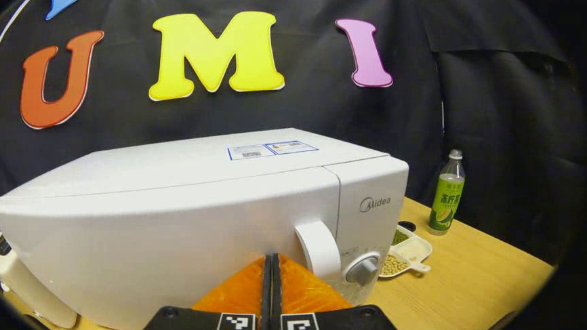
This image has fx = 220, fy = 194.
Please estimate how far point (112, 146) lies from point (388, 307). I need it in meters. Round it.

0.61 metres.

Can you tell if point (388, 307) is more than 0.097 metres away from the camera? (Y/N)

Y.

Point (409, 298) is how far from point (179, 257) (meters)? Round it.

0.32 metres.

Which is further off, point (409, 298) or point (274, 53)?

Point (274, 53).

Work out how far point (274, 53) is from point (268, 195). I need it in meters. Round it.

0.49 metres.

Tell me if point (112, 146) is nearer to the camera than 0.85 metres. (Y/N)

Y.

